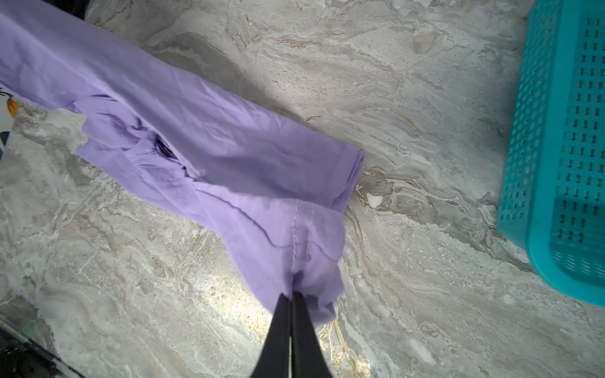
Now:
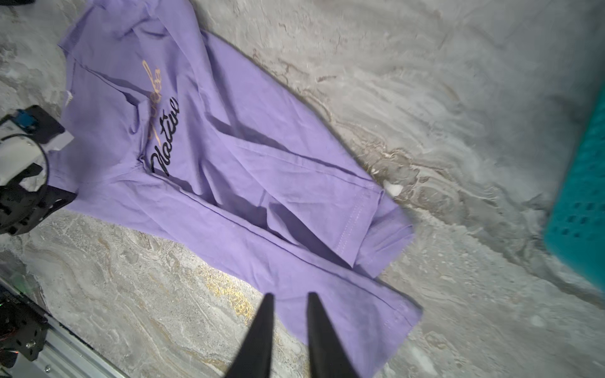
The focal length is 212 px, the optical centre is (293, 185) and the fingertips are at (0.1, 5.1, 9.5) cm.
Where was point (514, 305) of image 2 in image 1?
[487, 287]
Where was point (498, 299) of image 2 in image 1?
[474, 283]
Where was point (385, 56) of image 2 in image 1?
[356, 99]
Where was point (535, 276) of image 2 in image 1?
[498, 260]
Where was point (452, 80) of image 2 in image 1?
[408, 113]
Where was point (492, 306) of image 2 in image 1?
[470, 290]
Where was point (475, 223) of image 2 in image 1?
[444, 220]
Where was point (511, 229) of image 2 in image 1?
[472, 222]
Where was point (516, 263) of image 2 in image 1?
[482, 250]
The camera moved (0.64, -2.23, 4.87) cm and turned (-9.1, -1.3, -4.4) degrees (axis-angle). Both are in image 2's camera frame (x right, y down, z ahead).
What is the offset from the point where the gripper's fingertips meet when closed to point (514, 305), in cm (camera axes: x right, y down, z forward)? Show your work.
Same point in image 1: (487, 287)
Lens distortion: small
With the camera's turn undone = (487, 287) rotated by (9.1, 1.3, 4.4) degrees = (476, 263)
Shift in y = 263 - 305 = -42 px
Pixels from centre = 263 - 185 = 78 px
Depth = (focal length * move down - pixels from centre * move ahead) / shift = (212 * (-2.23) - 78 * 4.87) / (-42) = (-472.76 - 379.86) / (-42) = -852.62 / (-42) = 20.3 cm
Right of the camera ≈ 21.3 cm
Down from the camera ≈ 10.8 cm
Offset = (right, down, depth) - fingertips = (21.3, 10.8, 20.3) - (0.1, 5.1, 9.5) = (21.2, 5.7, 10.8) cm
Between the fingers? no
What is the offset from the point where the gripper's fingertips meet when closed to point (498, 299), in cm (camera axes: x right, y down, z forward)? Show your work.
Same point in image 1: (474, 283)
Lens distortion: small
With the camera's turn undone = (474, 283) rotated by (9.1, 1.3, 4.4) degrees = (464, 259)
Shift in y = 259 - 299 = -40 px
Pixels from centre = 259 - 185 = 74 px
Depth = (focal length * move down - pixels from centre * move ahead) / shift = (212 * (-2.23) - 74 * 4.87) / (-40) = (-472.76 - 360.38) / (-40) = -833.14 / (-40) = 20.8 cm
Right of the camera ≈ 20.3 cm
Down from the camera ≈ 10.5 cm
Offset = (right, down, depth) - fingertips = (20.3, 10.5, 20.8) - (0.1, 5.1, 9.5) = (20.2, 5.4, 11.3) cm
Between the fingers? no
